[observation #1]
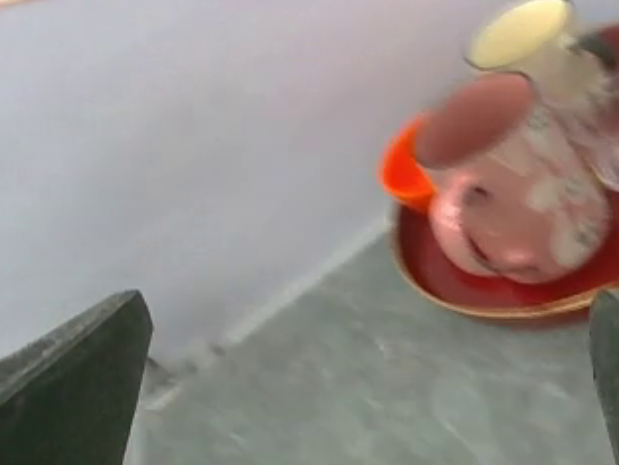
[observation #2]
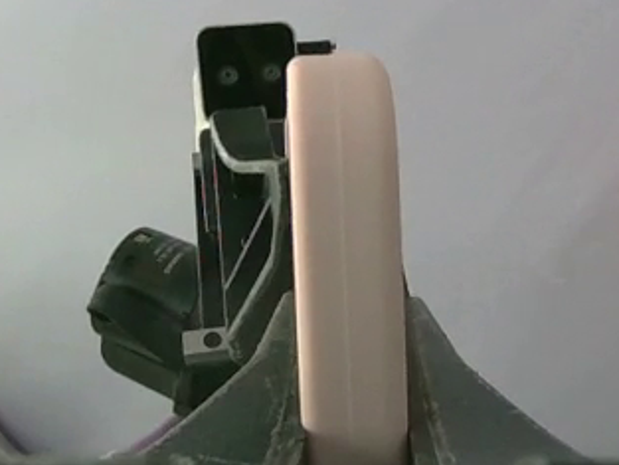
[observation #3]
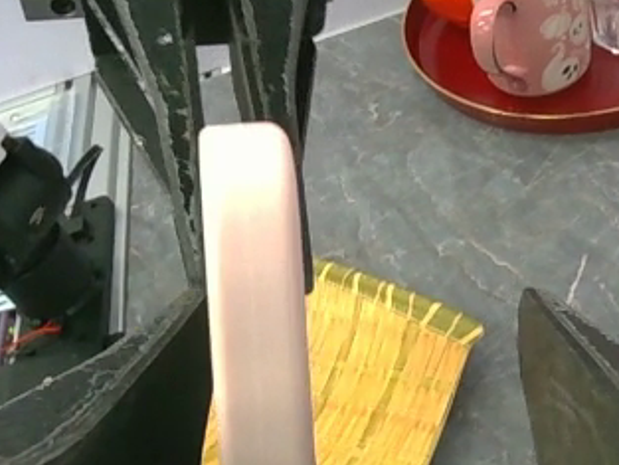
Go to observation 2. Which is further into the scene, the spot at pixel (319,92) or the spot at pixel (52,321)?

Between the spot at pixel (319,92) and the spot at pixel (52,321), the greater distance from the camera belongs to the spot at pixel (52,321).

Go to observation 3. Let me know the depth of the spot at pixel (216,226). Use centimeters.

Measured from the camera, the spot at pixel (216,226) is 9.7 centimeters away.

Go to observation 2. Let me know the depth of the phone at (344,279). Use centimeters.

Seen from the camera, the phone at (344,279) lies at a depth of 8.5 centimeters.

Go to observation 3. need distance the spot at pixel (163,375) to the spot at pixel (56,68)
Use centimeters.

A straight line from the spot at pixel (163,375) to the spot at pixel (56,68) would be 79.0 centimeters long.

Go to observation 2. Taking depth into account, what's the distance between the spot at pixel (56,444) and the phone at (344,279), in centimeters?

A straight line from the spot at pixel (56,444) to the phone at (344,279) would be 83.7 centimeters long.

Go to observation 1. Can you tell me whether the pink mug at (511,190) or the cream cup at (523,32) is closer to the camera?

Of the pink mug at (511,190) and the cream cup at (523,32), the one in front from the camera's view is the pink mug.

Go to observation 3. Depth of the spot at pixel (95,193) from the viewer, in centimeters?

In camera coordinates, the spot at pixel (95,193) has a depth of 70.8 centimeters.

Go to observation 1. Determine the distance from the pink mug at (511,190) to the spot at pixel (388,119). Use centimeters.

The estimated distance from the spot at pixel (388,119) to the pink mug at (511,190) is 27.9 centimeters.

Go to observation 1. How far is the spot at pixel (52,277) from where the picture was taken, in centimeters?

The depth at the spot at pixel (52,277) is 72.8 centimeters.

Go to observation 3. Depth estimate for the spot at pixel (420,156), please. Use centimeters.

The camera's distance to the spot at pixel (420,156) comes out to 61.3 centimeters.

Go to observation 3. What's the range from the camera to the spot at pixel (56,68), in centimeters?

Measured from the camera, the spot at pixel (56,68) is 83.9 centimeters away.

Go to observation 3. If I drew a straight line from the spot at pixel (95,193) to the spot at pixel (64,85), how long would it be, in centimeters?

The estimated distance from the spot at pixel (64,85) to the spot at pixel (95,193) is 19.4 centimeters.

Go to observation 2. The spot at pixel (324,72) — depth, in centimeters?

From the look of it, the spot at pixel (324,72) is 8.8 centimeters from the camera.

